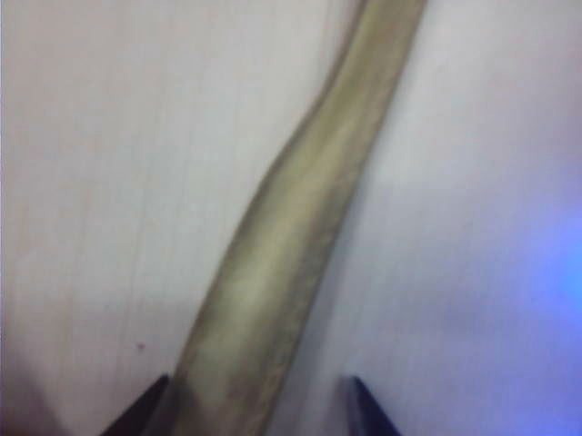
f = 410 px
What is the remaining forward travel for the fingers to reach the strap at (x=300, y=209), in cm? 2.2 centimetres.
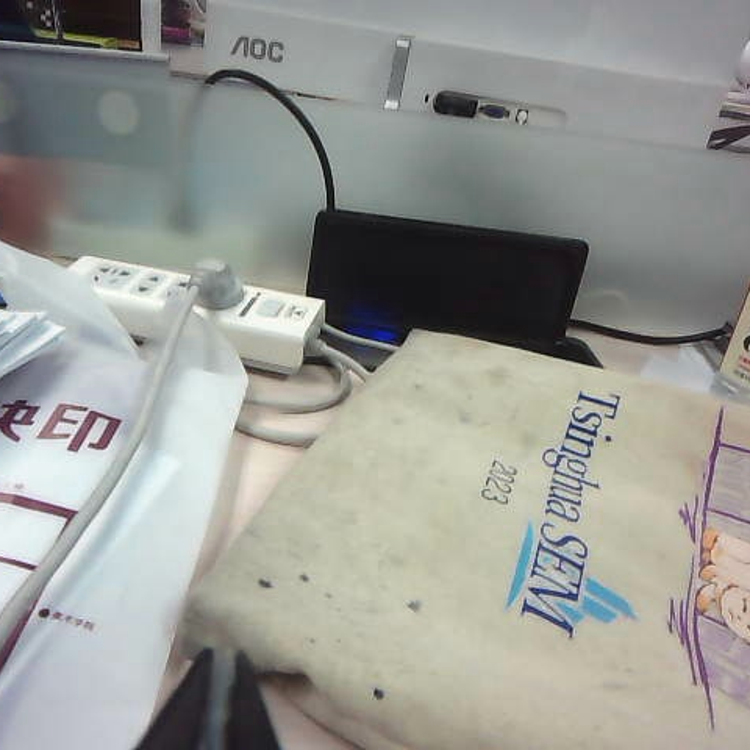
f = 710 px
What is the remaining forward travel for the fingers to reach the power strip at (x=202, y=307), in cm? 38.8 centimetres.
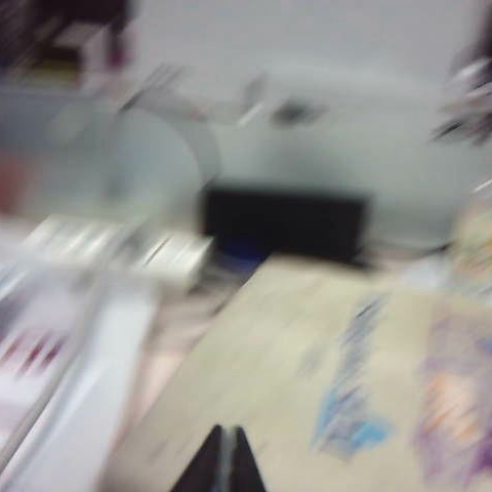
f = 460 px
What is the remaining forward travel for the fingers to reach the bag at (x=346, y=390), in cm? 19.1 centimetres.
